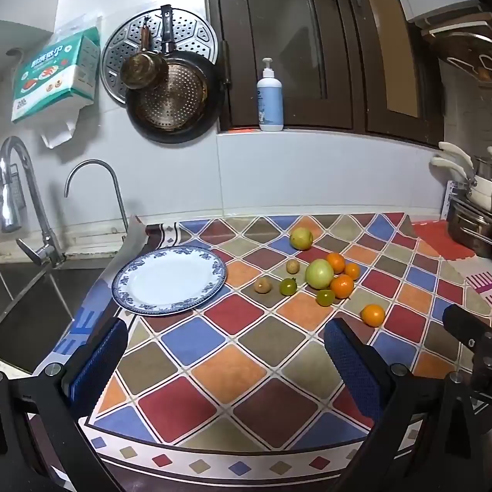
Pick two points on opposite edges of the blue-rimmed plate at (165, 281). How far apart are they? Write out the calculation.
Real size ≈ 21.3 cm
Edge pixels: (112, 293), (226, 268)
Apparent size = √((226 - 112)² + (293 - 268)²) = 117 px
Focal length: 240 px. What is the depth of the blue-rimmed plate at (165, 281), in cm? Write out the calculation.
Distance = focal length × real size / apparent size = 240 × 21.3 / 117 = 43.7 cm
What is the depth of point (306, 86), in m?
0.48
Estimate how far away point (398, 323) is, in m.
0.28
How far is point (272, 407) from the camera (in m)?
0.21
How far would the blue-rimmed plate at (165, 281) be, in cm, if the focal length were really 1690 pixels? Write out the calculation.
Distance = focal length × real size / apparent size = 1690 × 21.3 / 117 = 307.7 cm
